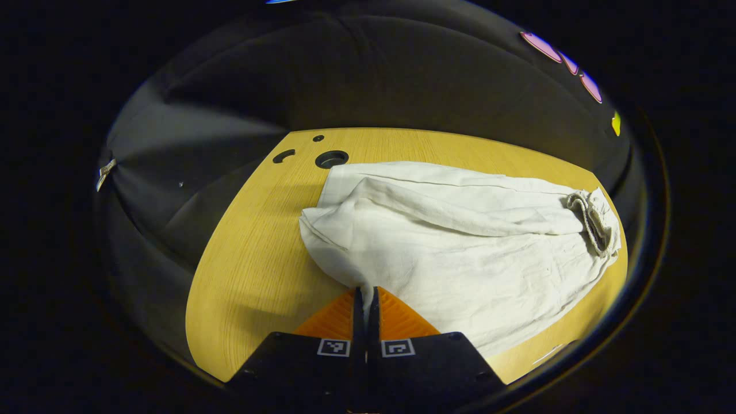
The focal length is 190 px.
How big is the depth gap between the surface at 297,154 and the wooden table located at 259,259 in cm? Number only.

14.2

How far is the surface at 256,117 from me, looking through this camera in cm? Number only.

29.5

What is the distance between the camera and the surface at 341,184 in cm? Number only.

22.4

Where along the depth axis is the surface at 306,111, counting from the camera in cm? Number only.

30.6

The surface at 323,218 is further than the surface at 467,275 by how much in cm? Number only.

4.2

Let me know the depth of the surface at 303,329. (Unit: cm) Number only.

7.3

